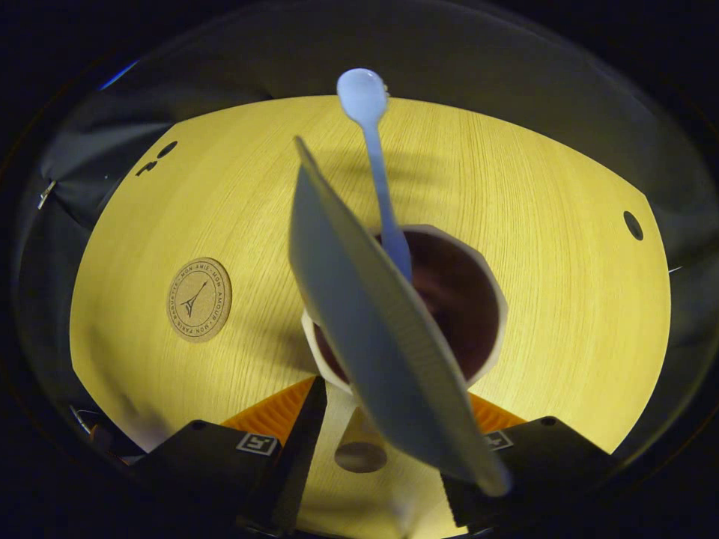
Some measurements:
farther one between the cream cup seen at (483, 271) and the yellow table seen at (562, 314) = yellow table
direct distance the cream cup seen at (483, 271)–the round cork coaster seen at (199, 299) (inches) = 9
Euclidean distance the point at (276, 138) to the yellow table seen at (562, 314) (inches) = 16
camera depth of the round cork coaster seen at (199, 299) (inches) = 8
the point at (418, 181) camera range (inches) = 9
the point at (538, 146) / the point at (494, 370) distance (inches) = 13
